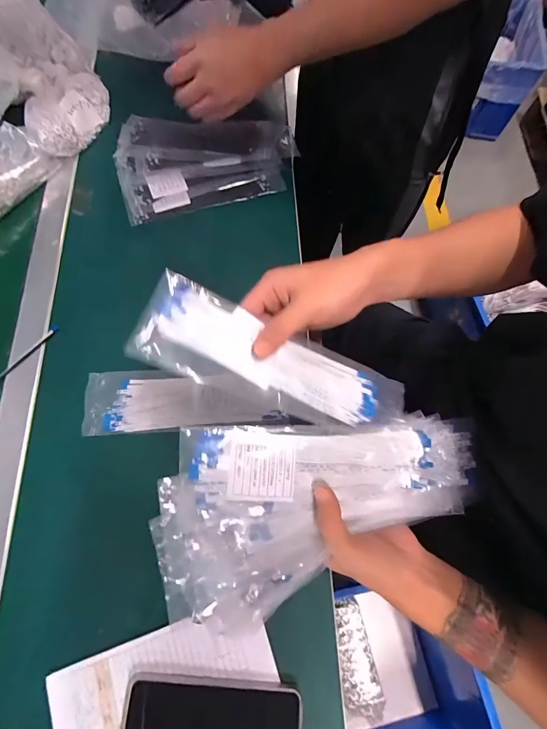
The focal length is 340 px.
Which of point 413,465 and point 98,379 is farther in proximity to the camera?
point 98,379

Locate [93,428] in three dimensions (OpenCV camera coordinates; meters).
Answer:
(-0.217, 0.079, 0.406)

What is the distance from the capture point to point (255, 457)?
28.7cm

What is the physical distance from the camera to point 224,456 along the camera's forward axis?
0.281 m

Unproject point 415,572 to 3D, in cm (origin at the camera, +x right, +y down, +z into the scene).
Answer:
(11.9, 17.5, 28.4)

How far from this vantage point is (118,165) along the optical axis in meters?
0.543

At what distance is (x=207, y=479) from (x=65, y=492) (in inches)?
8.70

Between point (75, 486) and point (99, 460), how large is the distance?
0.036 metres

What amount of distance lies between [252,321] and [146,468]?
25.1 cm

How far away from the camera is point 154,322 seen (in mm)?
269

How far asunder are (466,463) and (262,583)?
21.7cm

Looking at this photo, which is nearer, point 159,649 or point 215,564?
point 215,564

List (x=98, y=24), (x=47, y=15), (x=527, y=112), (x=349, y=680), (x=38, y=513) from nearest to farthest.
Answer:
(x=38, y=513) → (x=47, y=15) → (x=98, y=24) → (x=349, y=680) → (x=527, y=112)

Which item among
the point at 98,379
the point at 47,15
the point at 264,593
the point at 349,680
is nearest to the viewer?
the point at 264,593

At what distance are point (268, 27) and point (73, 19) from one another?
1.818ft

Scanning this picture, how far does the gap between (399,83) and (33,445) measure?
0.703 metres

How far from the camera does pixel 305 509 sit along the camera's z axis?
0.287 m

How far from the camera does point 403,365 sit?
18.97 inches

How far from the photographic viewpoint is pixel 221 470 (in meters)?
0.277

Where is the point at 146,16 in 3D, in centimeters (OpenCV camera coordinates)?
(-21.5, -58.7, 58.0)

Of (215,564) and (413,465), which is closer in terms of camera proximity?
(215,564)

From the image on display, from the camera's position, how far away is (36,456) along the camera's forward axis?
390 millimetres

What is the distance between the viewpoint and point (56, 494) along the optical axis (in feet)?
1.239
